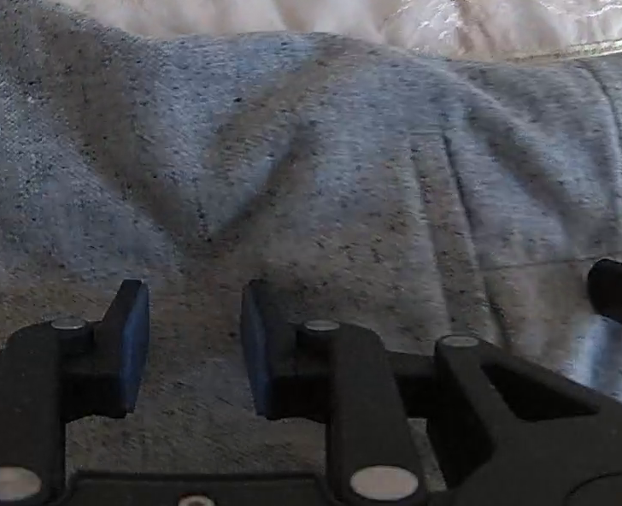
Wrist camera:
Where in the image can you see the grey-blue speckled pants? It may not be in the frame, in which case answer 'can't see it'.
192,146
